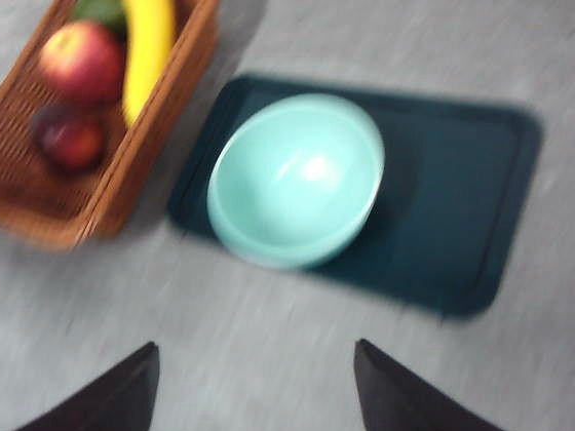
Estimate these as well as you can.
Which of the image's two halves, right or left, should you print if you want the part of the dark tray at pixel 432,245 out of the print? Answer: left
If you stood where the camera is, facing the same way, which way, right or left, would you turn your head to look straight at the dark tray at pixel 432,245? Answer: right
